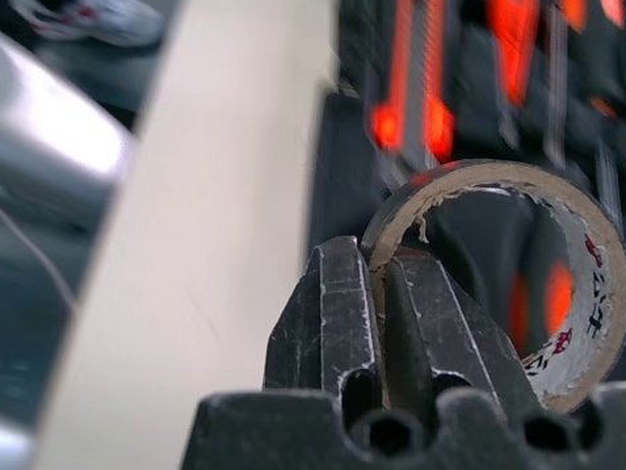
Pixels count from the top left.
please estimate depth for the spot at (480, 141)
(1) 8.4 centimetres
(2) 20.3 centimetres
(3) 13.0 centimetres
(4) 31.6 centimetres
2
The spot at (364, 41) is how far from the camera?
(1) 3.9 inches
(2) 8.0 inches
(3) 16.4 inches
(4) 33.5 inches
2
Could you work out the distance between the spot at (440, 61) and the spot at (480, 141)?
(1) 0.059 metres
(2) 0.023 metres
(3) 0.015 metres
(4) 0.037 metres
4
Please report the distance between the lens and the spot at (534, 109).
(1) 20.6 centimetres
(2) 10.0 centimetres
1
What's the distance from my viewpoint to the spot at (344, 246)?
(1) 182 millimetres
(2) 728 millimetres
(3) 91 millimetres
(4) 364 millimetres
3
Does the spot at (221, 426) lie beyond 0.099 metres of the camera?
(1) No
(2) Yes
1
